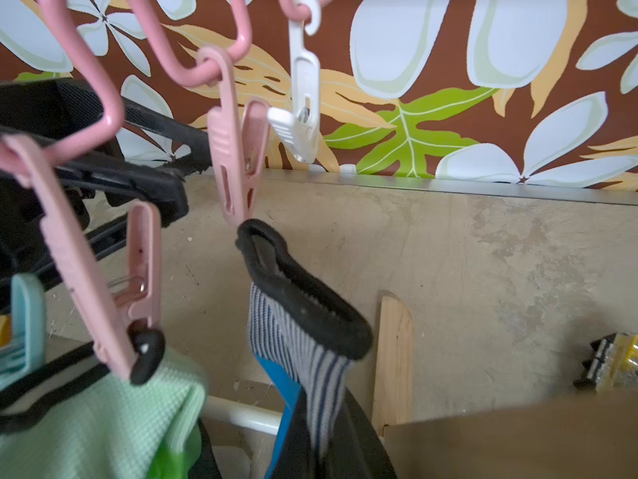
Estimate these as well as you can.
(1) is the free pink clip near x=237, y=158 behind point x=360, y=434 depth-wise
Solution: Yes
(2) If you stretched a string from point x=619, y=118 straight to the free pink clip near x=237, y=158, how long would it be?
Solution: 40.6 cm
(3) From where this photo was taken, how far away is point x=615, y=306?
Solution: 26.1 cm
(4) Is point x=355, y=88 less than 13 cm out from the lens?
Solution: No
